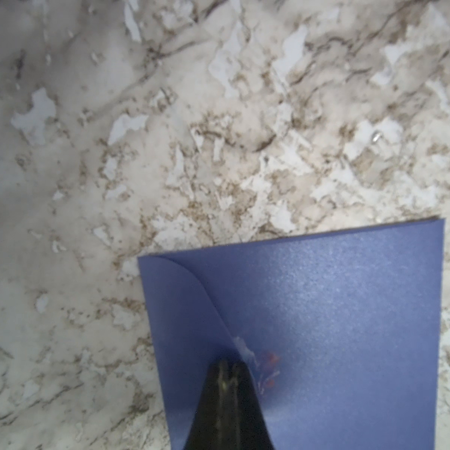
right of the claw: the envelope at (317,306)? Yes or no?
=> yes
